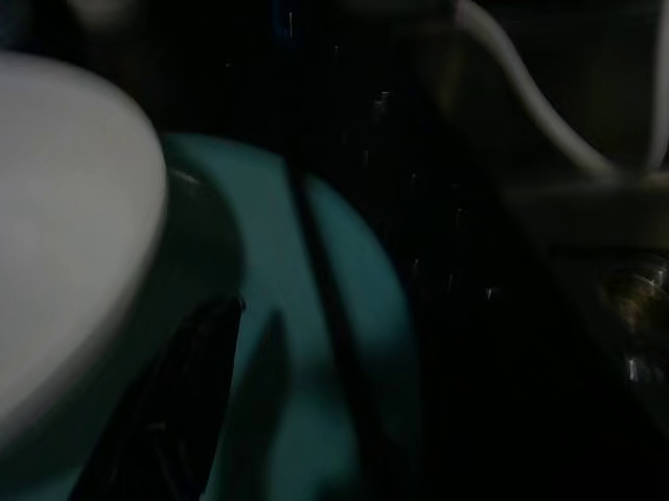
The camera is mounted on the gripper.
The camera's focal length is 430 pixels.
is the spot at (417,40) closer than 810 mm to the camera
Yes.
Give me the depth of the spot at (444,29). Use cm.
37.1 cm.
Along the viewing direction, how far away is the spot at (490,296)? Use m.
0.160 m.
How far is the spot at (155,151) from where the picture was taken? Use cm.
11.4 cm.
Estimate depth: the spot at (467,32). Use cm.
37.4 cm.
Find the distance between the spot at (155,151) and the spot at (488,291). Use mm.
125 mm.
